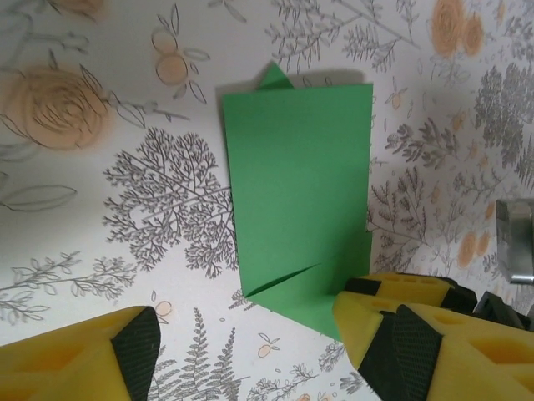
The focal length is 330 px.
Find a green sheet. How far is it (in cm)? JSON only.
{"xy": [299, 142], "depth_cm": 16.9}
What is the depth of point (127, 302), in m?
0.136
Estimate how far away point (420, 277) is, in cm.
21.8
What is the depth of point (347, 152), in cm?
19.1
